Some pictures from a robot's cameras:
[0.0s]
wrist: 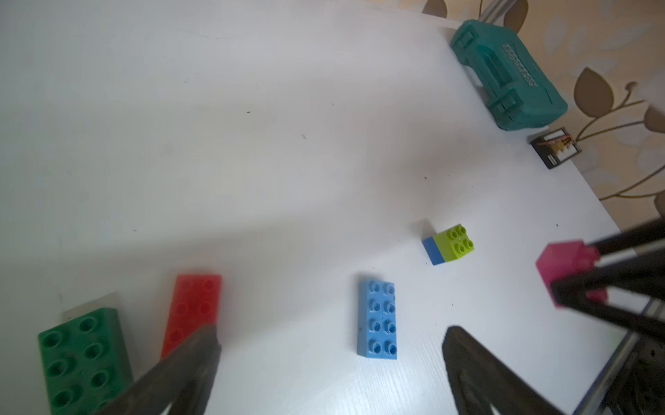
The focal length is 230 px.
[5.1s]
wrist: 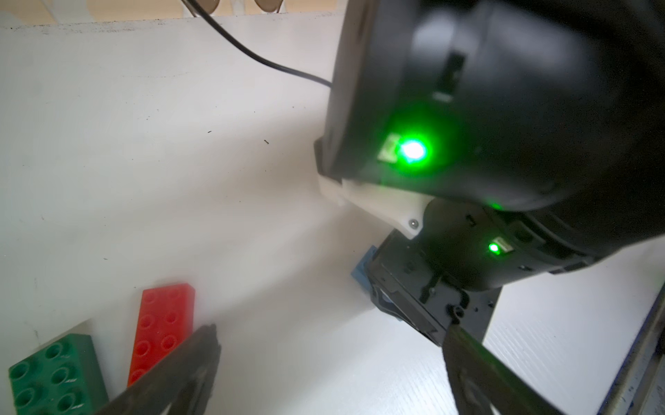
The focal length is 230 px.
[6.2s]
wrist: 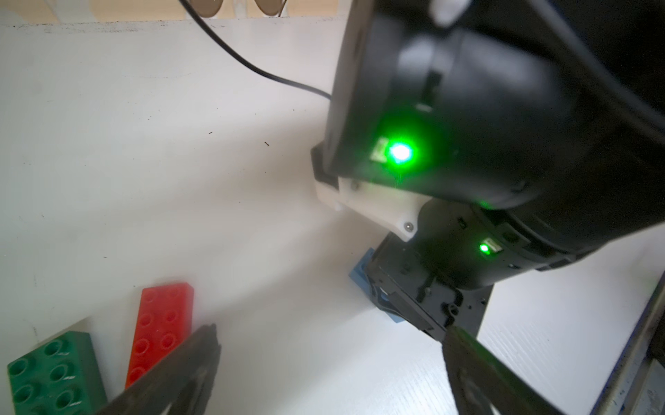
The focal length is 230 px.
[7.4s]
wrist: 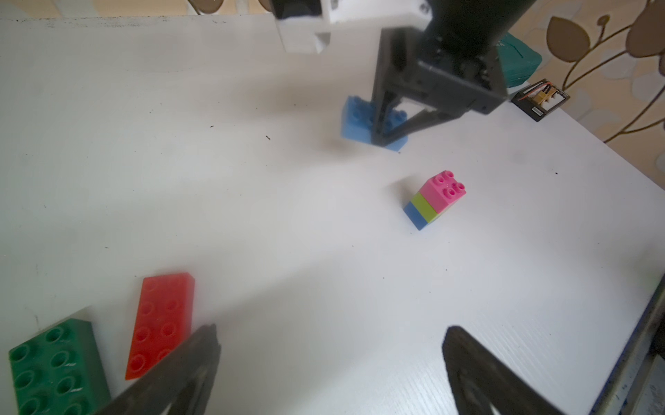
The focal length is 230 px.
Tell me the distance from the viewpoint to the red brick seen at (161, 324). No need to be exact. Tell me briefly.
17 centimeters, roughly.
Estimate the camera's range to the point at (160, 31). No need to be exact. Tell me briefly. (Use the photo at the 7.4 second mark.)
About 37 centimeters from the camera.
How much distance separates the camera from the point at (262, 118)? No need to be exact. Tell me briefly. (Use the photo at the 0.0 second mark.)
That's 28 centimeters.
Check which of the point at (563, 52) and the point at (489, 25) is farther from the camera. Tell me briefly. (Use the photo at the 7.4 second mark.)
The farther one is the point at (563, 52).
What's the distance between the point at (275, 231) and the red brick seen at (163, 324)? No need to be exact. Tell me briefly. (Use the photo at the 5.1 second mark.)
Straight line: 11 centimeters.
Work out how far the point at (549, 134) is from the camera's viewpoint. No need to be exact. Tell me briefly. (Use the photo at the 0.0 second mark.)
Somewhere near 50 centimeters.
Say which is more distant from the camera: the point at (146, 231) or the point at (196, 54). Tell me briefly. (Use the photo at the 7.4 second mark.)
The point at (196, 54) lies farther out.
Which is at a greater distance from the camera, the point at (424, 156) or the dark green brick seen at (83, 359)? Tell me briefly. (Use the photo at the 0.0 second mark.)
Farther: the point at (424, 156)
